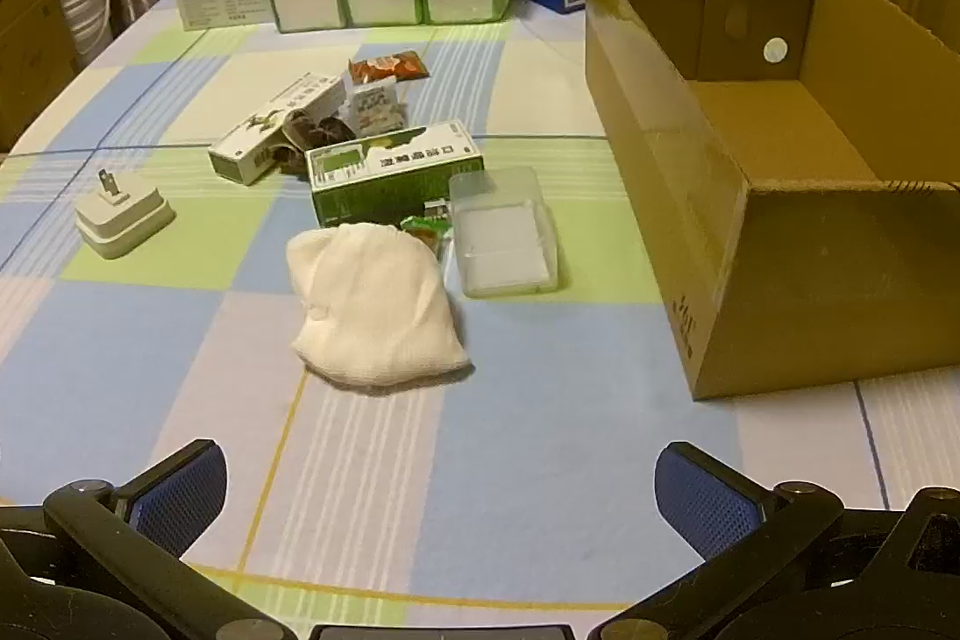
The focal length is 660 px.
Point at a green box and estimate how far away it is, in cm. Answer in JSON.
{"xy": [381, 179], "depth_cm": 42.0}
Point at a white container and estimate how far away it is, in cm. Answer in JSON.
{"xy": [503, 234], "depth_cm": 40.6}
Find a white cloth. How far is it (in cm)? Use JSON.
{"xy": [372, 289], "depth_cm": 32.9}
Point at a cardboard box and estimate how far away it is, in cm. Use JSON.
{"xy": [844, 207], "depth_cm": 22.0}
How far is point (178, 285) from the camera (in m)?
0.406
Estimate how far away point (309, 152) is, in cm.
45.2
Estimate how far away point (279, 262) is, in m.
0.412
